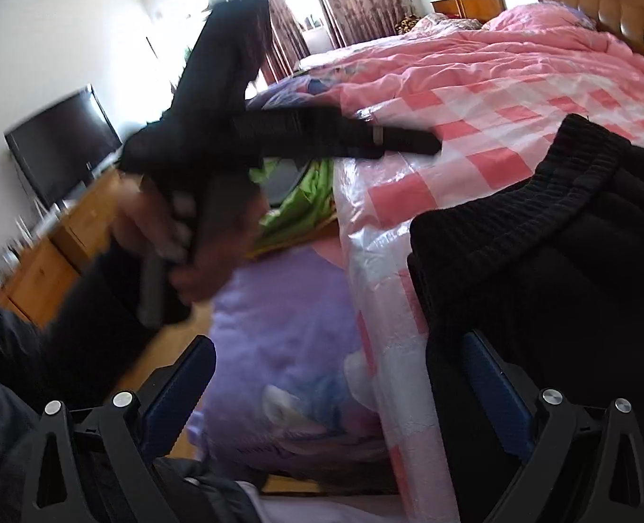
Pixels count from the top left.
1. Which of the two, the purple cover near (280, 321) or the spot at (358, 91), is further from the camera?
The spot at (358, 91)
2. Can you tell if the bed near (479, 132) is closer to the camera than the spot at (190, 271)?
No
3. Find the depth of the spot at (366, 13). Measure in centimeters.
290.9 centimeters
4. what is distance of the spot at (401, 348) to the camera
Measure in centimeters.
16.8 centimeters
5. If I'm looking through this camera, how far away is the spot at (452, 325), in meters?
0.107 meters
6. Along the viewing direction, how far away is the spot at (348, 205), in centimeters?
29.9 centimeters
